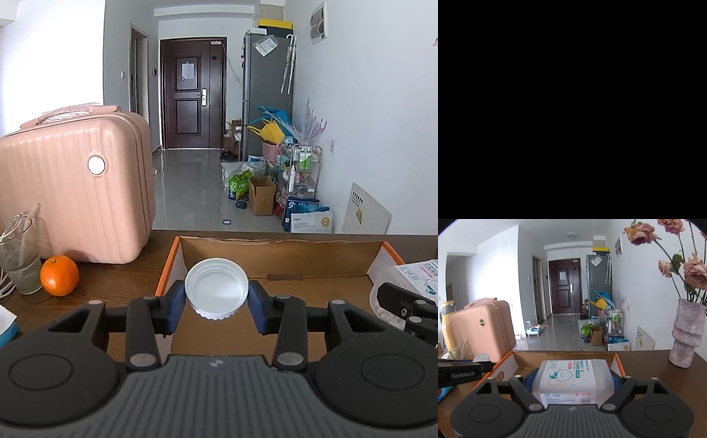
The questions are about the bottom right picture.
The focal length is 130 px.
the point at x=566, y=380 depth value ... 0.11 m.
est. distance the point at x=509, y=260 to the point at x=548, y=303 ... 2.39 m.
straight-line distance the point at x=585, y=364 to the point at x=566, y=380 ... 0.03 m.
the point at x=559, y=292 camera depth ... 4.42 m.
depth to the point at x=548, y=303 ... 4.36 m.
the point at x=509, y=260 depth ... 2.06 m.
